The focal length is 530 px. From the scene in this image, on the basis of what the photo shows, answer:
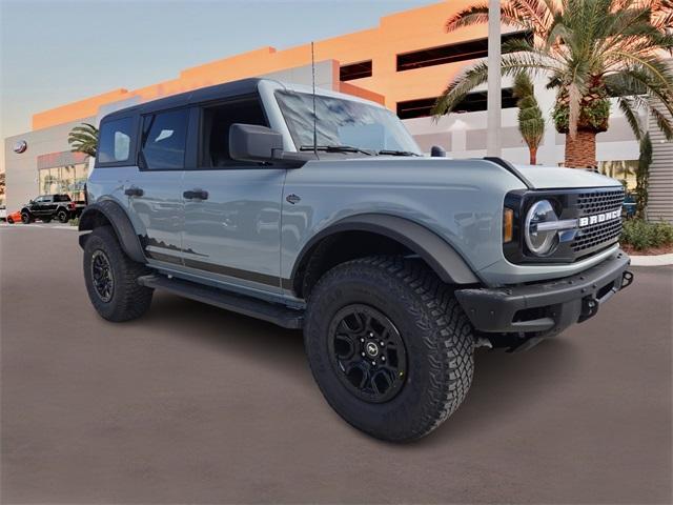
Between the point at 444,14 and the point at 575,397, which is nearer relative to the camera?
the point at 575,397

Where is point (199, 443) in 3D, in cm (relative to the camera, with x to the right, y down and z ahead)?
(-70, 97, 271)

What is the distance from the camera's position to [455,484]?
236cm

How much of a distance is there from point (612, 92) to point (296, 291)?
45.5 feet

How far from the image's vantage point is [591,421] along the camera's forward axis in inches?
117

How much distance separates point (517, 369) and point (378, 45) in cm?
3510

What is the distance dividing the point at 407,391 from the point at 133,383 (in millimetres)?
1935

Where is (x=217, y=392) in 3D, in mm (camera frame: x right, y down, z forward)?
(-756, 890, 3387)

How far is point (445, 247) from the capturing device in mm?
2586

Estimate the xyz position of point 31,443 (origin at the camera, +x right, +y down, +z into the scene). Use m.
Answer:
(-1.56, 0.97, 2.73)

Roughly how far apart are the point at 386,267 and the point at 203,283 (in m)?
1.98

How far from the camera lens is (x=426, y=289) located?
264 cm

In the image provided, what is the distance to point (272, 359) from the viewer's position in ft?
13.4

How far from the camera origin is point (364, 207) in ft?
9.46

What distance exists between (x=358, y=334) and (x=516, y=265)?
2.95 feet

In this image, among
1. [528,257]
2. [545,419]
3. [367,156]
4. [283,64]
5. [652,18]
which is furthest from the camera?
[283,64]

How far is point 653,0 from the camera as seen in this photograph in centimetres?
1259

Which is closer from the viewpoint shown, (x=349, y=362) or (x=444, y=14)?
(x=349, y=362)

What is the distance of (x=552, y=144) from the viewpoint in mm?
27547

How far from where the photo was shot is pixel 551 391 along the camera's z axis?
11.2 feet

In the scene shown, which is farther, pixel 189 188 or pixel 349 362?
pixel 189 188

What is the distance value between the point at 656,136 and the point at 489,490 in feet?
56.2

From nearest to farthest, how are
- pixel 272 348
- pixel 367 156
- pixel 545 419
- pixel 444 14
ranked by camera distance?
1. pixel 545 419
2. pixel 367 156
3. pixel 272 348
4. pixel 444 14
